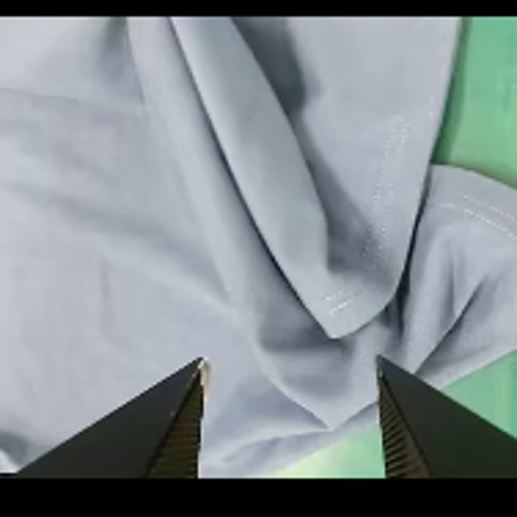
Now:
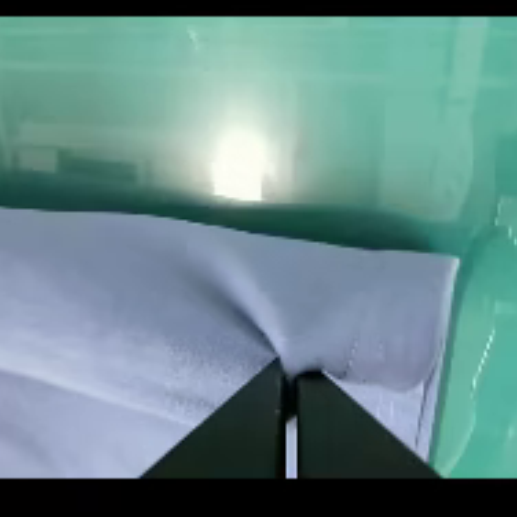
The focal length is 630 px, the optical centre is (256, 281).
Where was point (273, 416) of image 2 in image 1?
on the gripper
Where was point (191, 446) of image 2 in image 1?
on the gripper
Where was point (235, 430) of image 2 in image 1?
on the gripper
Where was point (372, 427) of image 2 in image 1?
on the gripper
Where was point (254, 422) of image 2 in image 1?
on the gripper
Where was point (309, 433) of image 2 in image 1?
on the gripper
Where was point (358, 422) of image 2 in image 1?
on the gripper
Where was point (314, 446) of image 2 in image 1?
on the gripper
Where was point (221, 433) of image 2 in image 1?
on the gripper
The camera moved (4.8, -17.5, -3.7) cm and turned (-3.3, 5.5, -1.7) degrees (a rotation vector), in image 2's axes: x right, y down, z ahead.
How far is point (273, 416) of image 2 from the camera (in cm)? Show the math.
In image 1: it moves with the camera, so can't triangulate
Depth ~ 13.0 cm
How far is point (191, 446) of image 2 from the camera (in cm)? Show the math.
In image 1: it moves with the camera, so can't triangulate
Depth ~ 11.4 cm
